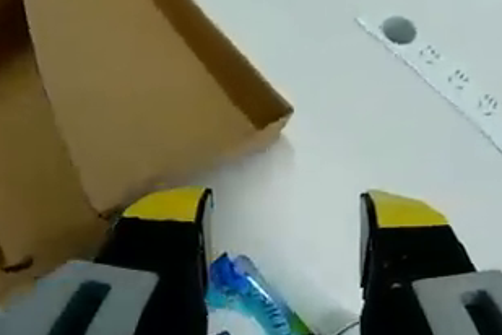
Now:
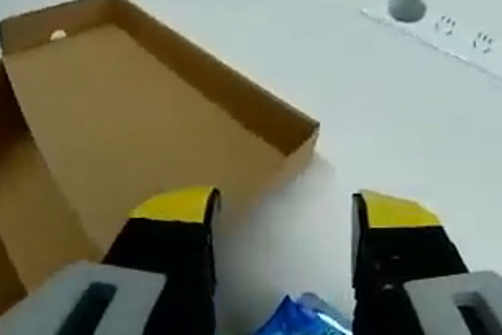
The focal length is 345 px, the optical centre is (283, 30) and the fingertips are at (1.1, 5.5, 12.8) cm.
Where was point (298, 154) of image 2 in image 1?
[266, 131]
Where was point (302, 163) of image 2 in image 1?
[269, 140]
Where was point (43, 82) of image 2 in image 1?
[55, 10]
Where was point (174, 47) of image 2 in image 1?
[182, 8]
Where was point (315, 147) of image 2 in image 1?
[283, 129]
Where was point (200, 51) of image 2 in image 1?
[207, 18]
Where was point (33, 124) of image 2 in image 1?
[38, 50]
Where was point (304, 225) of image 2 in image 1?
[256, 195]
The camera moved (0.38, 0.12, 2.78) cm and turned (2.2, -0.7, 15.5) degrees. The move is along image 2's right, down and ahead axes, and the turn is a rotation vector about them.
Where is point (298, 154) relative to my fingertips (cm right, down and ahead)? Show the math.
Match in image 1: (266, 131)
Lens distortion: too large to triangulate
Estimated depth ≈ 21.3 cm
Right of the camera ≈ 0.9 cm
Down from the camera ≈ 8.0 cm
Offset = (right, down, depth) − fingertips = (0.9, 8.0, 21.3) − (1.1, 5.5, 12.8) = (-0.2, 2.5, 8.5) cm
Between the fingers? no
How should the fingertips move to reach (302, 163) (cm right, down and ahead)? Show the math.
Match in image 1: (269, 140)
Lens distortion: too large to triangulate
Estimated depth ≈ 23.4 cm
Right of the camera ≈ 1.4 cm
Down from the camera ≈ 9.5 cm
Offset = (right, down, depth) − fingertips = (1.4, 9.5, 23.4) − (1.1, 5.5, 12.8) = (0.3, 4.0, 10.6) cm
Between the fingers? no
